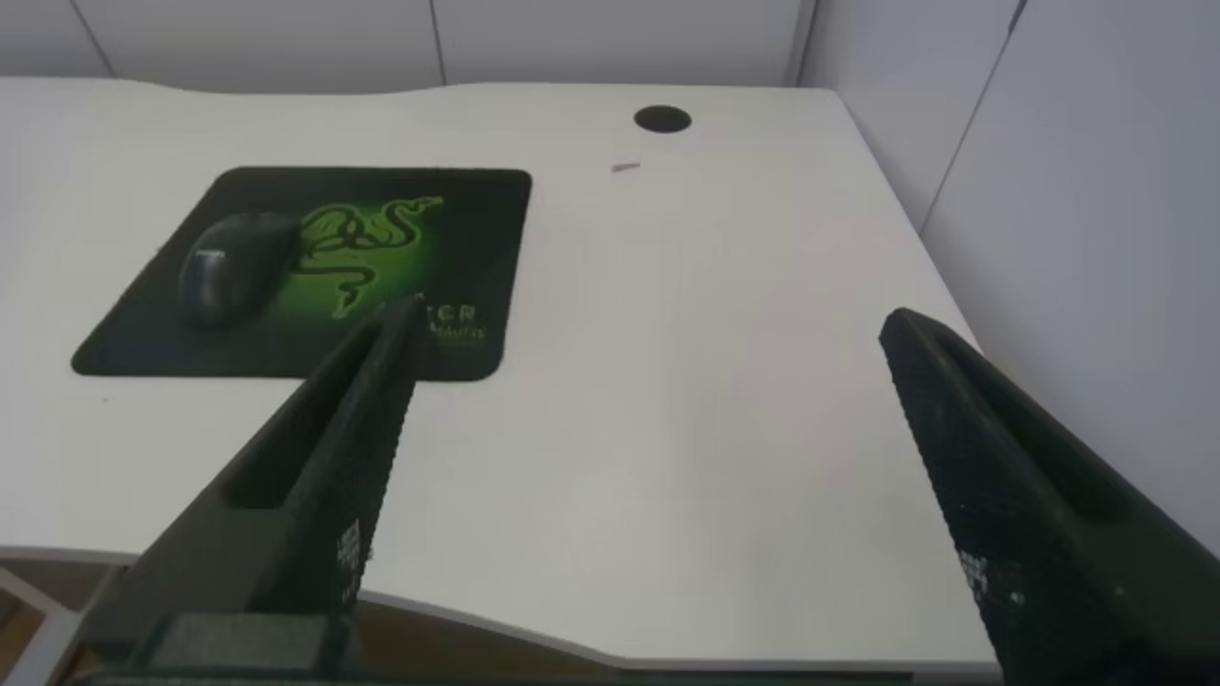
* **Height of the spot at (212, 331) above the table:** 0 millimetres
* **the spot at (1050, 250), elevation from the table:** 65 millimetres
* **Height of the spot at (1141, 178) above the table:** 129 millimetres
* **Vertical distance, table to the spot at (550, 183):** 0 millimetres
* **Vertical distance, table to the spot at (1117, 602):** 225 millimetres
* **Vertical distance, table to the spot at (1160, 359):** 69 millimetres
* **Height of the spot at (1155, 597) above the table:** 226 millimetres
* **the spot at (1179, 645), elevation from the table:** 227 millimetres
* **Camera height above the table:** 293 millimetres
